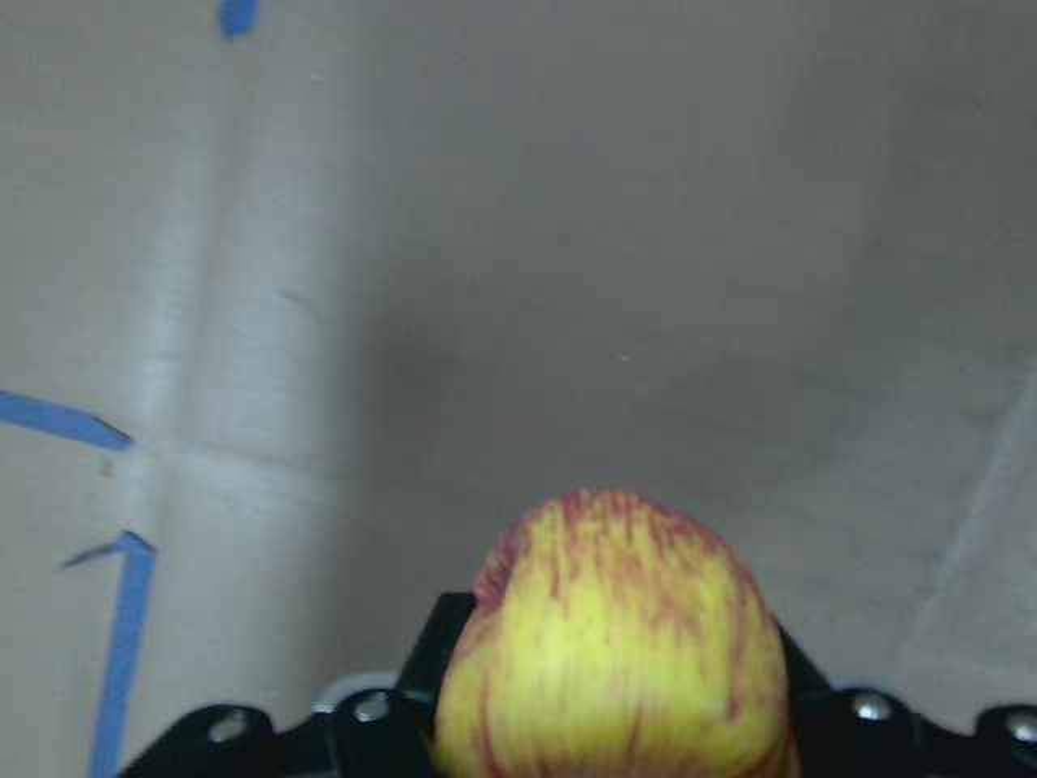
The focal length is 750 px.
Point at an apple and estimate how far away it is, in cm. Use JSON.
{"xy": [618, 655], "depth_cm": 9.7}
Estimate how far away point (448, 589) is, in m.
0.233
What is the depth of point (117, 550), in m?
0.238
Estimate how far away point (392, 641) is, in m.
0.239
